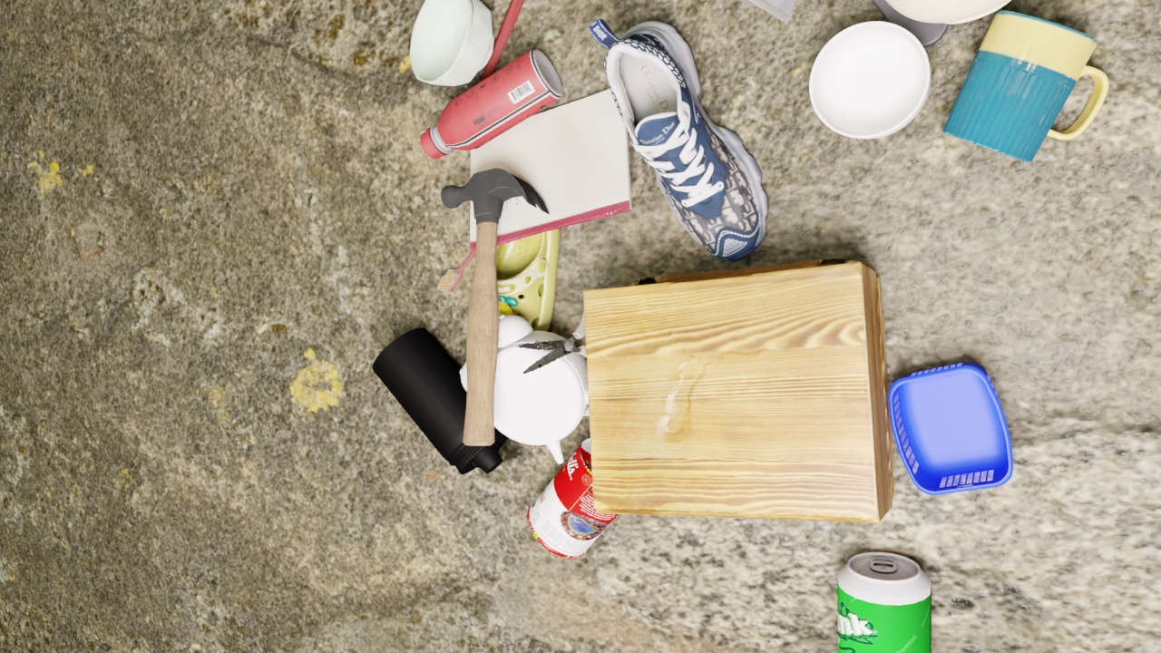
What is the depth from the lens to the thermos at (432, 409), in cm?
104.9
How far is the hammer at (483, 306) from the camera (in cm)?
91.5
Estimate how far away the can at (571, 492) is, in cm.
97.4
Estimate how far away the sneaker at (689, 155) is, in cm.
83.2
